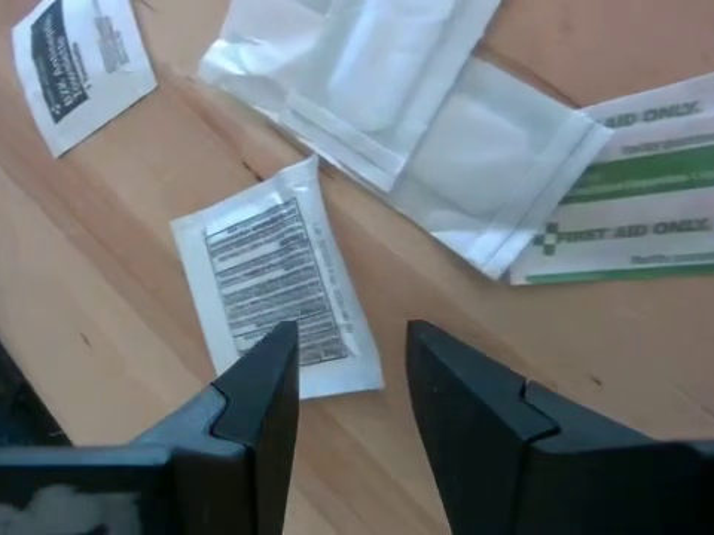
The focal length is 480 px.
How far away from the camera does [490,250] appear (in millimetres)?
101

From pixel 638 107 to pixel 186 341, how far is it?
12.5cm

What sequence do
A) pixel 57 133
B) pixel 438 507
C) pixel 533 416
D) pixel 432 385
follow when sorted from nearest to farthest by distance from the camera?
pixel 533 416 < pixel 432 385 < pixel 438 507 < pixel 57 133

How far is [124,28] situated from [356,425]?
0.132m

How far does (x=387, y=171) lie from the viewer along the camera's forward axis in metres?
0.108

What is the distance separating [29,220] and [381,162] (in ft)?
0.471

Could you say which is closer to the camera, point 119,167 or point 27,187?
point 119,167

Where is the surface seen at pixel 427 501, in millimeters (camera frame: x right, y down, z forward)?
(16, 55, 115)

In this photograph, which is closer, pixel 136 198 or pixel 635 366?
pixel 635 366

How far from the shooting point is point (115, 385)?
161 mm

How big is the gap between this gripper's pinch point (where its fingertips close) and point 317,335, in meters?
0.015

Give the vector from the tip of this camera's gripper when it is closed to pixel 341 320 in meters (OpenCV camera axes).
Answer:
(-0.005, -0.005, 0.007)

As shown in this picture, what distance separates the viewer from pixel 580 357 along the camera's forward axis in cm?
9.8

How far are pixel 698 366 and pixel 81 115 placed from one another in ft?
0.575

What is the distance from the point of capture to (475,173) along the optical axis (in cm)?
10.1

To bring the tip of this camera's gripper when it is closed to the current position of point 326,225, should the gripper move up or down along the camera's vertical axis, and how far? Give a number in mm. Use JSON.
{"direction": "up", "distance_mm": 28}

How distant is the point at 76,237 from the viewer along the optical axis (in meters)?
0.161

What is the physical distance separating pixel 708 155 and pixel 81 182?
0.552ft

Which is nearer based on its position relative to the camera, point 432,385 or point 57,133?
point 432,385

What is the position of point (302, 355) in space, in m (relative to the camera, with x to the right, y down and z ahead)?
(-0.014, 0.022, 0.123)

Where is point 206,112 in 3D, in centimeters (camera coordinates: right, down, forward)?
(-4.2, -4.3, 13.0)

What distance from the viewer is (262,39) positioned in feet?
0.382

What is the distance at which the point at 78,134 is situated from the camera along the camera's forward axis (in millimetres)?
153

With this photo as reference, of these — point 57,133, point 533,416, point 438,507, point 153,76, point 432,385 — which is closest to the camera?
point 533,416

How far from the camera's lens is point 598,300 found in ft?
0.311

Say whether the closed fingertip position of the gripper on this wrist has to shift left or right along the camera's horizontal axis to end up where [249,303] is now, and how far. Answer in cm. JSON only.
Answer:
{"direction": "left", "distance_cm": 3.1}

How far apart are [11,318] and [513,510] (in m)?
0.201
